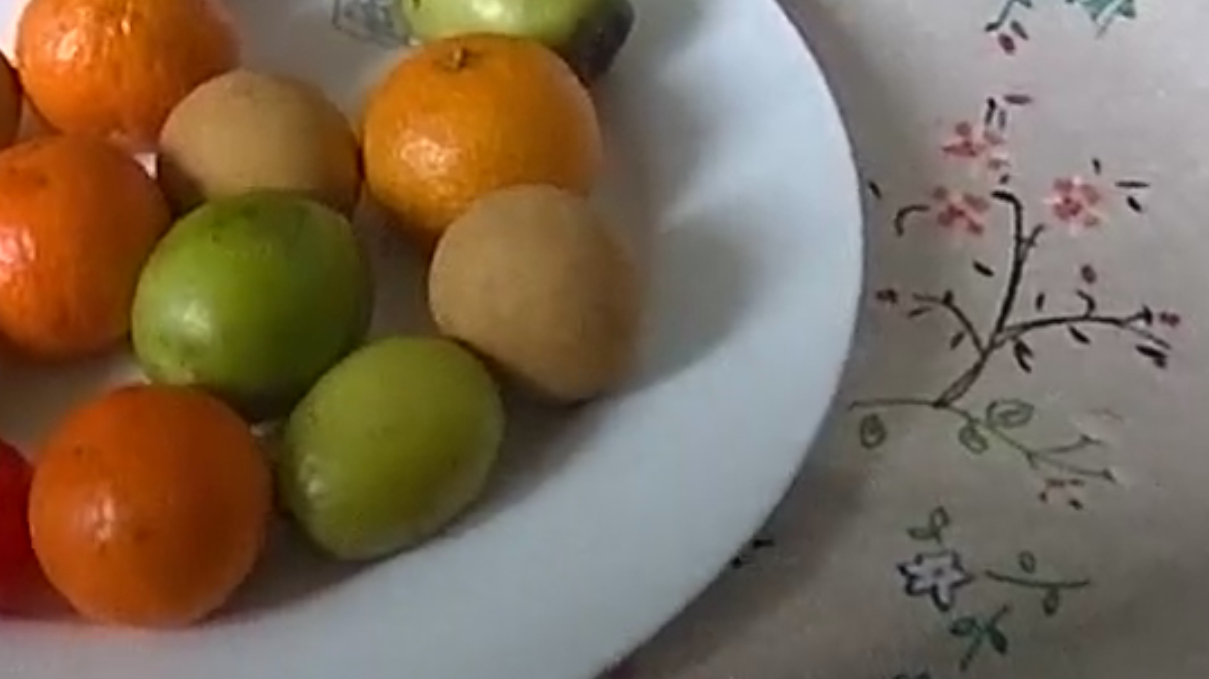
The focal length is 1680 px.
> Would you say the green fruit at [396, 441] is narrower than 60mm? True or false?
true
> which way should the green fruit at [396, 441] move sideways to be horizontally centered in the image? one word please.
right
